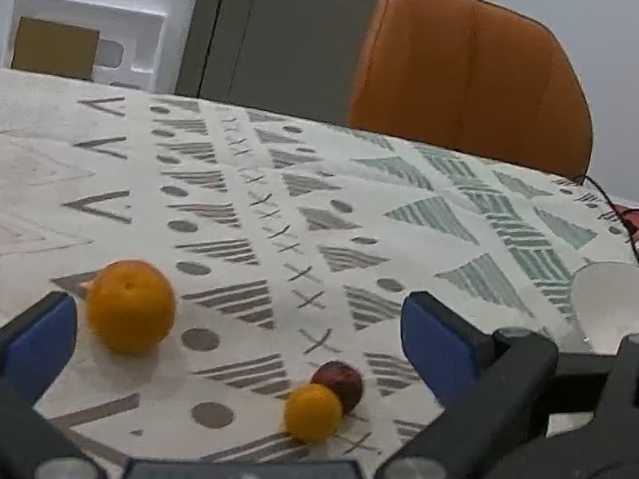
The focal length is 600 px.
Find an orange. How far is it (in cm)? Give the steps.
Location: (129, 297)
Edges: (98, 273), (162, 338)
Size in the image = √((162 - 98)² + (338 - 273)²) = 91 px
True size ≈ 4.0 cm
Depth = focal length × true size / size in the image = 600 × 4.0 / 91 = 26.4 cm
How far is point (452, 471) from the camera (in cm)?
6.0
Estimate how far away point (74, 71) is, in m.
1.681
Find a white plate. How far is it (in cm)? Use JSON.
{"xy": [614, 297], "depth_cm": 36.1}
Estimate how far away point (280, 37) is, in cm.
178.0
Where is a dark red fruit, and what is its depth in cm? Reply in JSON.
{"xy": [338, 377], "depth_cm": 25.2}
